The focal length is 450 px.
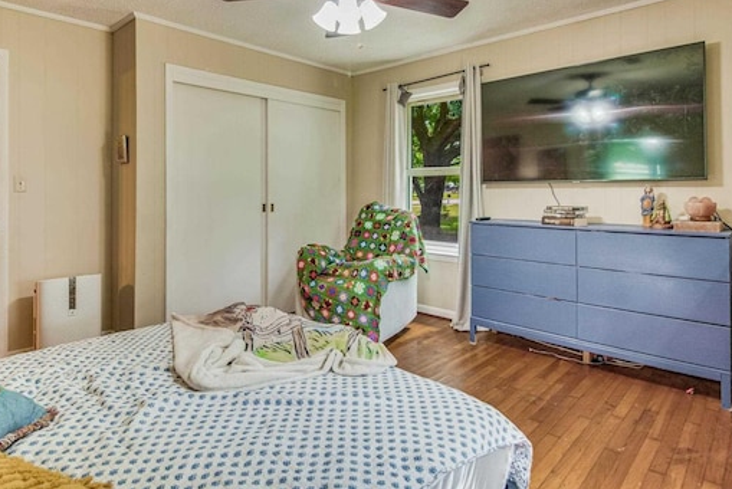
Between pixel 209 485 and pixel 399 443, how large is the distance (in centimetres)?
45

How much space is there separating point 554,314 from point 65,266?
3.50m

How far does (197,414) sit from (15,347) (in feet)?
8.89

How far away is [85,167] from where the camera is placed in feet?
11.1

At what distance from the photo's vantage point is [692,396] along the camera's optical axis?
2678 mm

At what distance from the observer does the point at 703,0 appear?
9.08ft

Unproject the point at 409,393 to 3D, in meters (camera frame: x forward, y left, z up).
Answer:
(1.46, -0.14, -0.47)

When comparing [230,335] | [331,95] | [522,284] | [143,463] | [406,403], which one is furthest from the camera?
[331,95]

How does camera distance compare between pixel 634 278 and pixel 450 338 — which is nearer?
pixel 634 278

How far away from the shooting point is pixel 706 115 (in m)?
2.79

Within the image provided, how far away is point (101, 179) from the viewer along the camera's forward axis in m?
3.47

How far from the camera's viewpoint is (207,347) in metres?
1.68

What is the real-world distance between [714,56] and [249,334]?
3155mm

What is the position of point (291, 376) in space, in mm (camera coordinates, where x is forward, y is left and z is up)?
(1536, 250, -438)

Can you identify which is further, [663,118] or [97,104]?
[97,104]

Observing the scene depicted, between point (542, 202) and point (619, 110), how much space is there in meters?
0.83

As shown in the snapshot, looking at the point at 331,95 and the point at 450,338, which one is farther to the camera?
the point at 331,95

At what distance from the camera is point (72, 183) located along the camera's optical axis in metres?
3.33

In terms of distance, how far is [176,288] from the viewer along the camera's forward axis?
3503 mm

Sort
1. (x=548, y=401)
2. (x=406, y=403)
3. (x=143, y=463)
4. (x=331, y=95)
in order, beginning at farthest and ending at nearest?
1. (x=331, y=95)
2. (x=548, y=401)
3. (x=406, y=403)
4. (x=143, y=463)

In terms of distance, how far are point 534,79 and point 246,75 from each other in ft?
7.73

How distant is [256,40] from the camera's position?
3.73 meters

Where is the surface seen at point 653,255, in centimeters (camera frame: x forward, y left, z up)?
(266, -167, -6)
